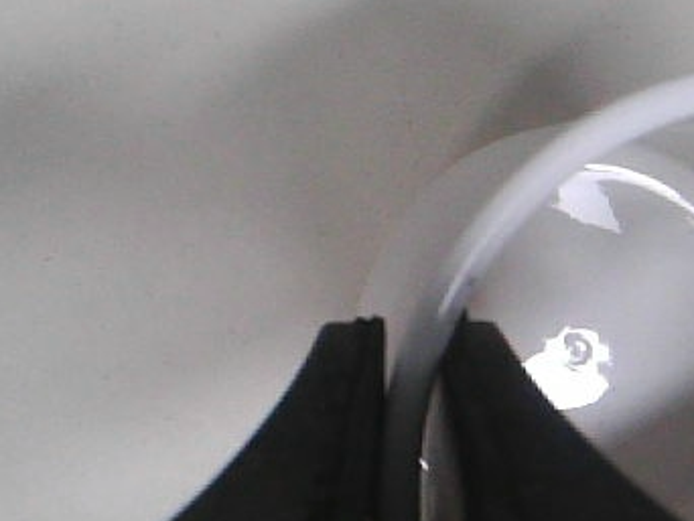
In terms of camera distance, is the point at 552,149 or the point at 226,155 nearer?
the point at 552,149

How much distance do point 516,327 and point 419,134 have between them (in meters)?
0.045

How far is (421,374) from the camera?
0.110 meters

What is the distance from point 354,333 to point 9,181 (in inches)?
4.13

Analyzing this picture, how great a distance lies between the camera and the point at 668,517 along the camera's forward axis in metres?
0.079

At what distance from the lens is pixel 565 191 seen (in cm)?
18.7

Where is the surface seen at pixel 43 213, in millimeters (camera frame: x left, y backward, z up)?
(59, -197, 9)

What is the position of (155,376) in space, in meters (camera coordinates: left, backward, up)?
(0.038, -0.203, -0.022)

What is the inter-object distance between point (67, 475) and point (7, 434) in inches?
0.55

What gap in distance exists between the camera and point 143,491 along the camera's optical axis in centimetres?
20.4

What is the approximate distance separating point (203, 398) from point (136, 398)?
0.013m

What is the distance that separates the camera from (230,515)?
0.261ft

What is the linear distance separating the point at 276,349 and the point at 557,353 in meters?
0.056

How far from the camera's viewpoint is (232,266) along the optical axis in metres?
0.203

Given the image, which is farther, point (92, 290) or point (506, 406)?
point (92, 290)

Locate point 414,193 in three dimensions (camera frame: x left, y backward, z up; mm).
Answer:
(-14, -206, 14)

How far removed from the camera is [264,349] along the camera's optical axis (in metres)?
0.205

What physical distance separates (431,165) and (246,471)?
0.127 m

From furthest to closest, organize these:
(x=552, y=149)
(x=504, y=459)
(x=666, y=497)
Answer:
(x=666, y=497)
(x=552, y=149)
(x=504, y=459)

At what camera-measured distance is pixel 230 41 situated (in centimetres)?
19.9

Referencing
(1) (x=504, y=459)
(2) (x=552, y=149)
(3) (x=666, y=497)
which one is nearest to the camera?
(1) (x=504, y=459)

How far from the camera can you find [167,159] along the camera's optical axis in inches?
7.85
